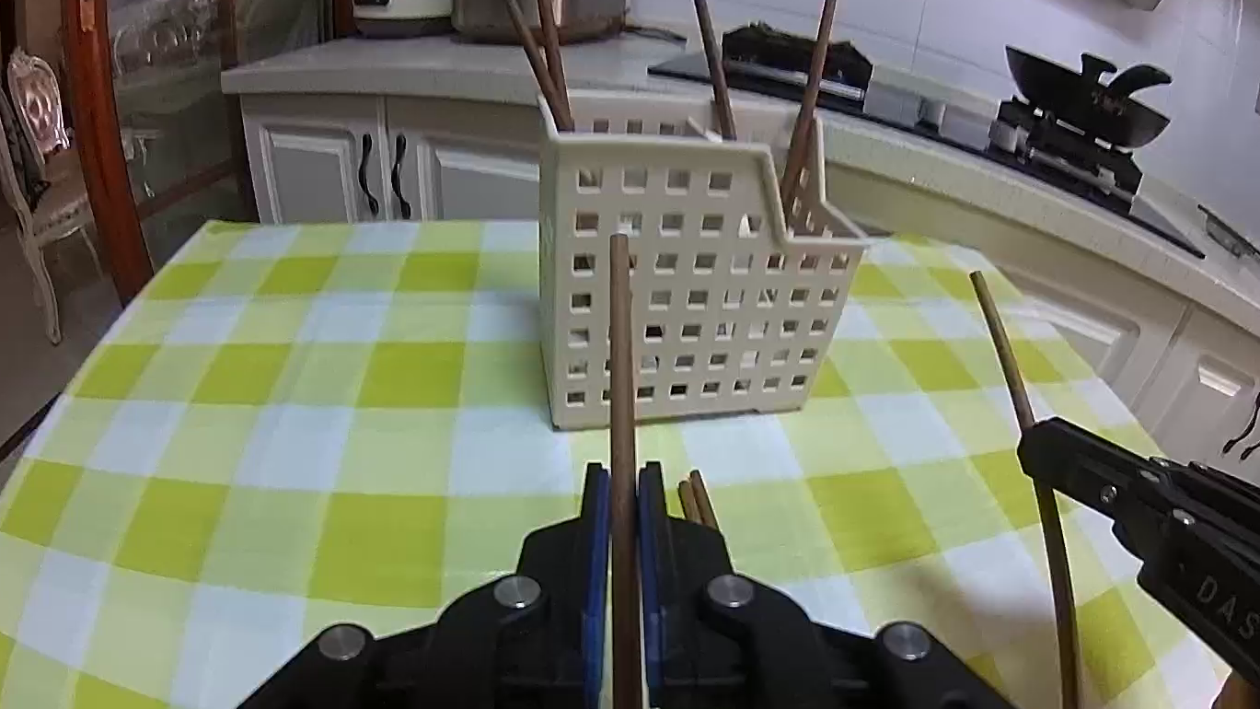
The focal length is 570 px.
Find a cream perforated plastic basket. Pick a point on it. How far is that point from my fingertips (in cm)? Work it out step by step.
Where the fingertips would meet: at (623, 491), depth ≈ 13.1 cm
Cream perforated plastic basket: at (692, 299), depth ≈ 24.9 cm
Ahead = object depth - fingertip depth = 24.9 - 13.1 = 11.8 cm
Right of the fingertips ≈ 3.0 cm
Down from the fingertips ≈ -5.4 cm
Straight-line distance = √(ahead² + right² + down²) = √(11.8² + 3.0² + (-5.4)²) = 13.3 cm
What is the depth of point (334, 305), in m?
0.35
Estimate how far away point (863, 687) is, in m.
0.06
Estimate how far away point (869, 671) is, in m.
0.06
